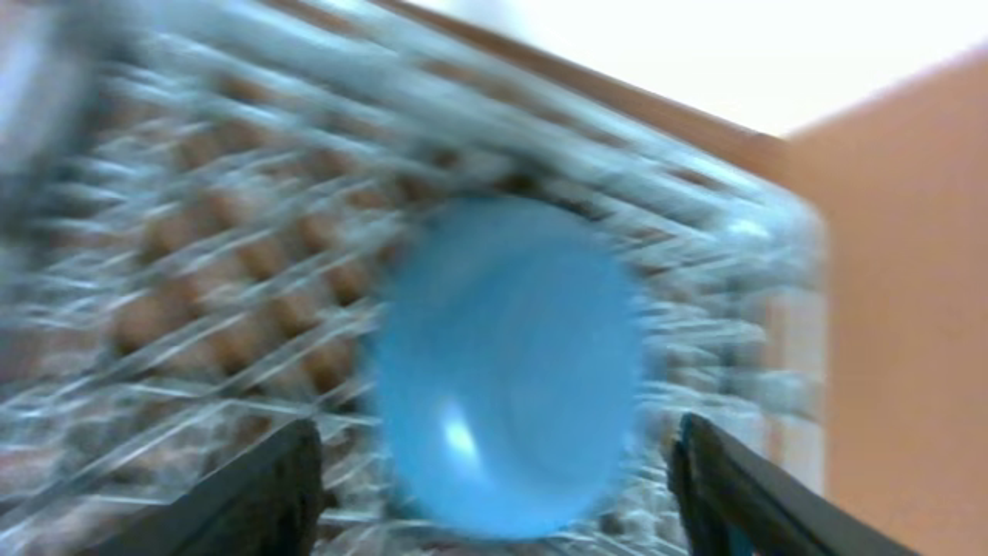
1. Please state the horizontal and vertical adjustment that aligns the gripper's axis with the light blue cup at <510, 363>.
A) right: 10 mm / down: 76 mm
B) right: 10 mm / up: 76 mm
A
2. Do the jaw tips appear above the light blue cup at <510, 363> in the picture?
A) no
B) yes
A
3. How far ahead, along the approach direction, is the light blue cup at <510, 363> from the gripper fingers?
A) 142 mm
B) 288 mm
A
